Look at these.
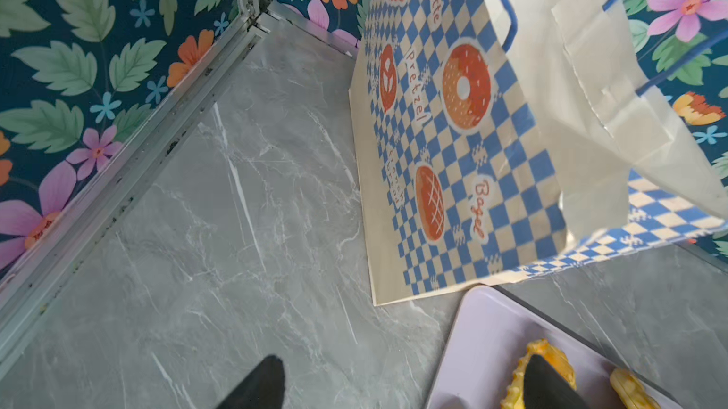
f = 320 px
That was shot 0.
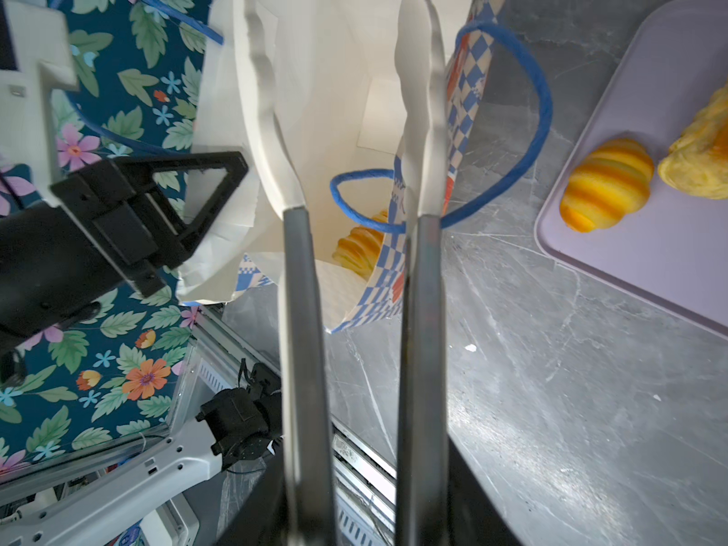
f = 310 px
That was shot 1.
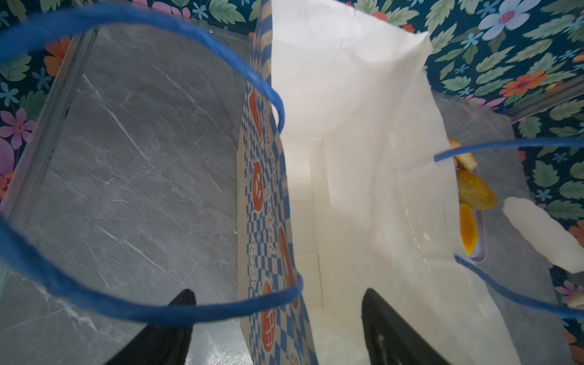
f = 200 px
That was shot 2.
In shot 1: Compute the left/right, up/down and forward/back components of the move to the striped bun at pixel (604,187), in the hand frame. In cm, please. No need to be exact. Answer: 23 right, 2 up, 23 forward
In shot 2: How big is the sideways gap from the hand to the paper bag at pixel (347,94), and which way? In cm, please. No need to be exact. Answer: 9 right
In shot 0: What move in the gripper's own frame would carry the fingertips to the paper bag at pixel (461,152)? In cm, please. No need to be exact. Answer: 4 right, 2 up, 12 forward
